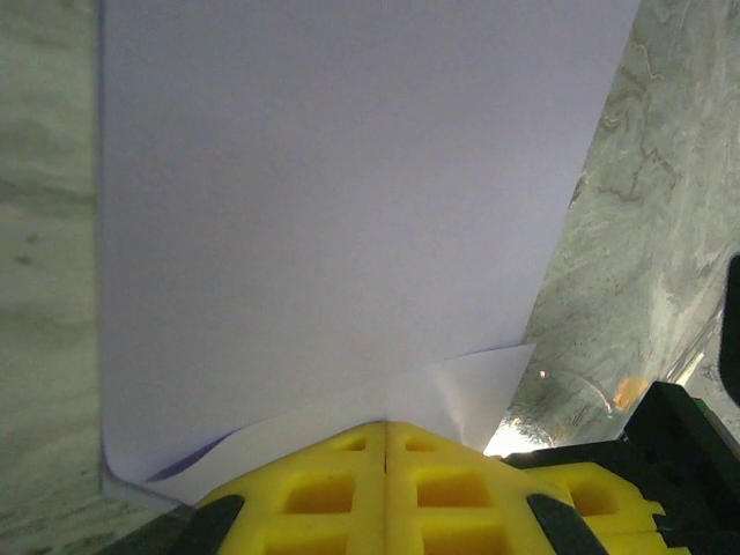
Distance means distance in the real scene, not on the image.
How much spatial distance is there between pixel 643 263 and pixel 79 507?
213 mm

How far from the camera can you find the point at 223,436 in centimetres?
6.4

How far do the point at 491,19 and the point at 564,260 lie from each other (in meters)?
0.078

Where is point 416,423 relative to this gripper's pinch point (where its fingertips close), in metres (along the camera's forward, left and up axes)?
(0.010, -0.008, 0.002)

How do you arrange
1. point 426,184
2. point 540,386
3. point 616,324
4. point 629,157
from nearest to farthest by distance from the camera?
point 426,184 → point 629,157 → point 540,386 → point 616,324

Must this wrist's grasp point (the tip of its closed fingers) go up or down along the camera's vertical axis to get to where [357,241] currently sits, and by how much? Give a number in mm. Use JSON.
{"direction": "up", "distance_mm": 41}

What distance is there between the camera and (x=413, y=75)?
2.55 inches

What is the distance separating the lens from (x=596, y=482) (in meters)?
0.116

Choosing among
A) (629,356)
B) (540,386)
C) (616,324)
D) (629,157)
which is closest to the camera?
(629,157)

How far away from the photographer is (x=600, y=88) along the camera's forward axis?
0.108 m

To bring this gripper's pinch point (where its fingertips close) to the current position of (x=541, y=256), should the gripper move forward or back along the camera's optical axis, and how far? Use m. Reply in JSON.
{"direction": "forward", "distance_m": 0.025}

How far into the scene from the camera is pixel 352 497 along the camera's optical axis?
0.224ft

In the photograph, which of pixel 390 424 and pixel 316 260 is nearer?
pixel 316 260

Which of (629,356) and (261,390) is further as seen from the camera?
(629,356)

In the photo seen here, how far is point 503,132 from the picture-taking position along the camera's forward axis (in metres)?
0.086

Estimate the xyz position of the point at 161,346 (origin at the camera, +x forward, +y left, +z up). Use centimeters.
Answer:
(5.3, 2.5, -0.8)

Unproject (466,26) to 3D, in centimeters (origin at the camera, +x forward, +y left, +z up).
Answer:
(6.9, -1.4, 3.9)

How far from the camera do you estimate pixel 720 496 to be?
0.111m

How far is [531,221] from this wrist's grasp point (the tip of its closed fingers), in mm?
62

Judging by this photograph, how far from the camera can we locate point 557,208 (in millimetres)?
115

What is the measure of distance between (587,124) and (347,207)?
0.077 metres

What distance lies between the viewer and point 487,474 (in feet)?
0.226

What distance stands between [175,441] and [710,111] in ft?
0.743

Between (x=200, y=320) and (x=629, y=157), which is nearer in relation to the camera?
(x=200, y=320)

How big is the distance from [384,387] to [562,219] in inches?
2.68

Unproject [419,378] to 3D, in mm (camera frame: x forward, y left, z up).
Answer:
(96, -9, -21)

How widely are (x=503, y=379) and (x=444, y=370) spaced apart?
0.036 metres
